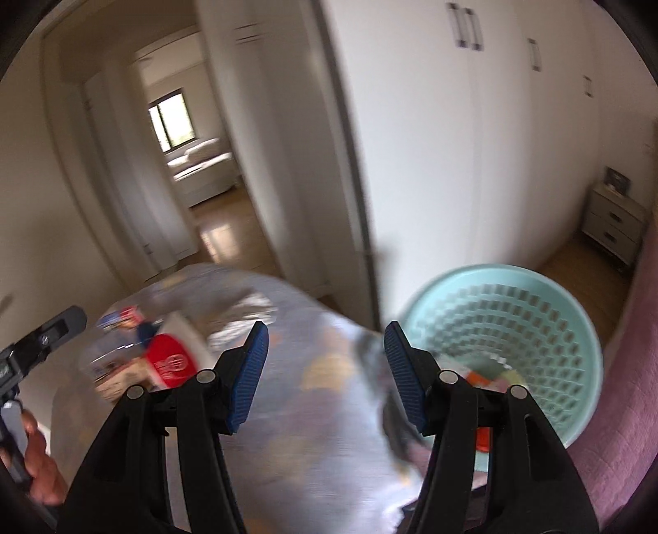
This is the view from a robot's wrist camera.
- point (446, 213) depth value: 58.8 cm
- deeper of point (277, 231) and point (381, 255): point (277, 231)
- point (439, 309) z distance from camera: 32.2 cm
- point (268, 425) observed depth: 20.1 cm
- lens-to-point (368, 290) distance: 67.2 cm
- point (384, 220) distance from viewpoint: 51.4 cm
